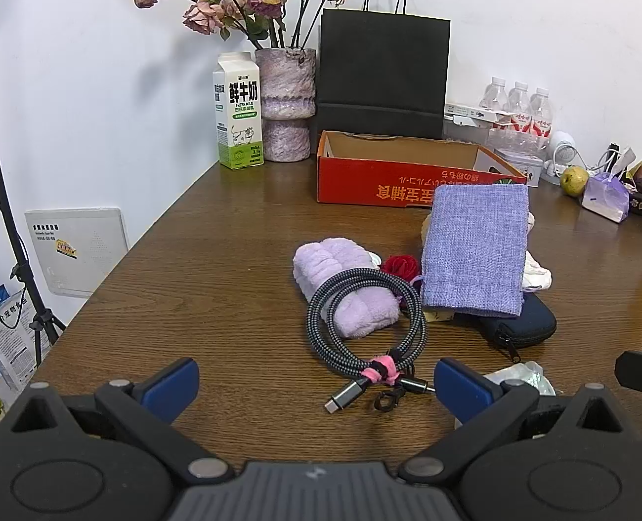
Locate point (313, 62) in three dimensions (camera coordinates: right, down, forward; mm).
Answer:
(-15, -391, 655)

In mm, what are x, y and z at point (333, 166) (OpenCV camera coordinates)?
(17, -131, 500)

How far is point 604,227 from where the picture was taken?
0.533 meters

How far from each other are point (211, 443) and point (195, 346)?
0.305 feet

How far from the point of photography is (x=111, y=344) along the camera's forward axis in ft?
0.881

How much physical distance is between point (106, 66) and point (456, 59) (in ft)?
2.793

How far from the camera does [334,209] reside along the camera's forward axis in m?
0.517

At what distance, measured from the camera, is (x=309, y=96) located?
67.5 centimetres

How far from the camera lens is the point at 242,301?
0.328 m

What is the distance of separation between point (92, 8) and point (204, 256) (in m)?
0.832

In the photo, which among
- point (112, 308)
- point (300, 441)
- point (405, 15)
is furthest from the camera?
point (405, 15)

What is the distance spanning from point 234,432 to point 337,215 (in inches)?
13.72

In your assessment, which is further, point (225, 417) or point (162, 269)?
point (162, 269)

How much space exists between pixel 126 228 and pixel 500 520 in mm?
1102

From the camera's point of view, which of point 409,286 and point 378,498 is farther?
point 409,286

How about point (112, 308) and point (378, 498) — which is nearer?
point (378, 498)

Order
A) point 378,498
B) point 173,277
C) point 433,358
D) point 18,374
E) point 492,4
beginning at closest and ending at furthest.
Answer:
point 378,498
point 433,358
point 173,277
point 492,4
point 18,374

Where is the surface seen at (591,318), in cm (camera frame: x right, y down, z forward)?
(28.5, 5.9, 30.8)

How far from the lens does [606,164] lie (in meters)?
0.749

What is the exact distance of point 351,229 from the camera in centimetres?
46.1

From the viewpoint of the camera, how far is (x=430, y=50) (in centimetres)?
60.0

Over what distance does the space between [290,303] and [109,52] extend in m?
0.853

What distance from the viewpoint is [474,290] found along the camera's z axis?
0.280 meters
